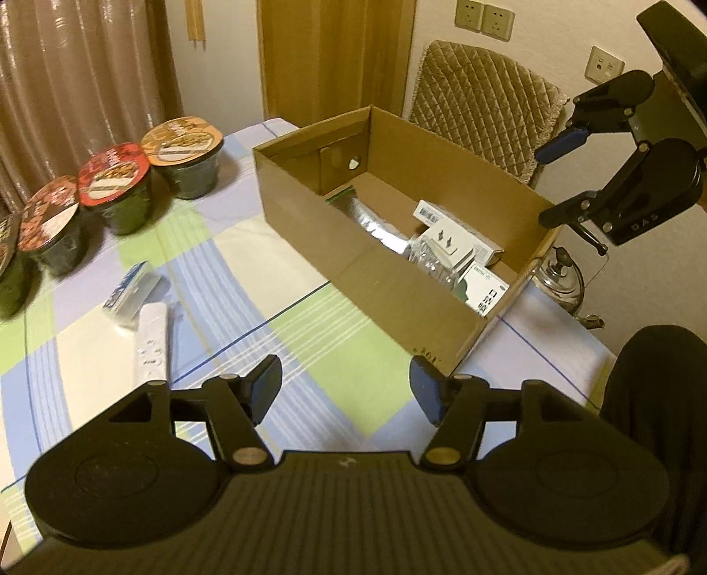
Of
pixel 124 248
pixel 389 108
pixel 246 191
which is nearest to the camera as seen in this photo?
pixel 124 248

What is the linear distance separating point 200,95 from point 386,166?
0.853 metres

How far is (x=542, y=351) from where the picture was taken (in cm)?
34.3

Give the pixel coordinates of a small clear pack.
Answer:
(131, 292)

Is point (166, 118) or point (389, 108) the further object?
point (166, 118)

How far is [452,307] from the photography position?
0.242 m

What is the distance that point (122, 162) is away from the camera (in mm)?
424

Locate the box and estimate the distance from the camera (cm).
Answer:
(398, 300), 30.3 cm

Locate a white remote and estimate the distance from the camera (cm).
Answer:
(153, 343), 31.7 cm

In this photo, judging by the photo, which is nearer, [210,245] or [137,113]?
[210,245]

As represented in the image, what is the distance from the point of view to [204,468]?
51 millimetres

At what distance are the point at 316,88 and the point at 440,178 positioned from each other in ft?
1.544

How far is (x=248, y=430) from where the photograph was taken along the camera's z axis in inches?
2.67

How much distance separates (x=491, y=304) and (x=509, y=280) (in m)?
0.113

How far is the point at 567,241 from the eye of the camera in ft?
2.445

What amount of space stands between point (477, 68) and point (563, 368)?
27.74 inches

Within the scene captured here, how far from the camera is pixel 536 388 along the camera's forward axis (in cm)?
8.1

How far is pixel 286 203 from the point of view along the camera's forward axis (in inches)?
14.86

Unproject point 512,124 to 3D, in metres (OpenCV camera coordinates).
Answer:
(0.397, -0.363, 0.652)

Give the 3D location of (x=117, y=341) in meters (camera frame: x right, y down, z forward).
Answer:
(-0.290, 0.084, 0.330)
